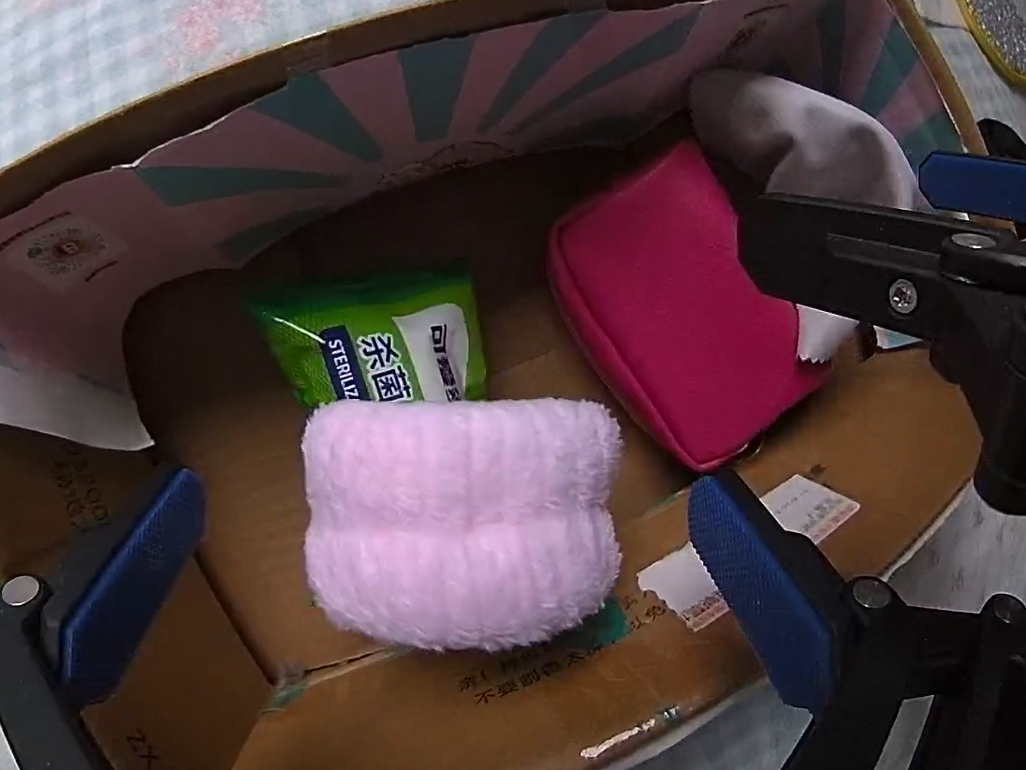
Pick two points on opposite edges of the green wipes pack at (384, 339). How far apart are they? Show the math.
Physical size ≈ 6.4 cm
Endpoints: (269, 346), (481, 334)
Size in the image = √((481 − 269)² + (346 − 334)²) = 212 px
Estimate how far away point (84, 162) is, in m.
0.109
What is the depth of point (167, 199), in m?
0.134
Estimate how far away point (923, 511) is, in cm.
11.4
